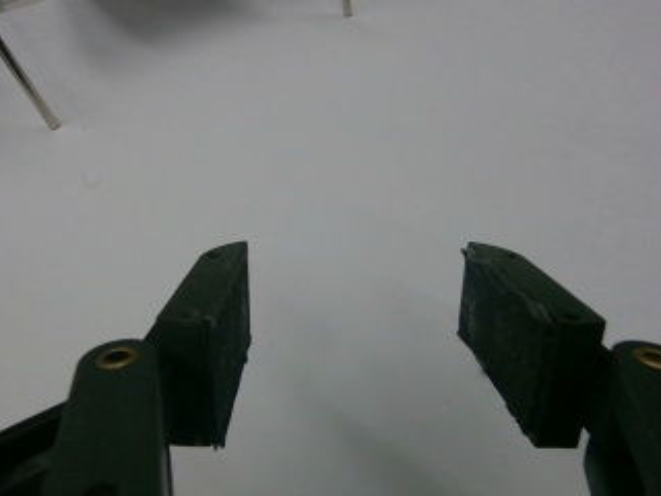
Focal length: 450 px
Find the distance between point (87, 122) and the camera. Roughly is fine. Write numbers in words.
twenty-six centimetres
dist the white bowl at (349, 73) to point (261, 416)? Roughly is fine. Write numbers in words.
no white bowl in view
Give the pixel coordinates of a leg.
(17, 71)
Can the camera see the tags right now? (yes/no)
no
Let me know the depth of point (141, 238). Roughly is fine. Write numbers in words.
twenty centimetres
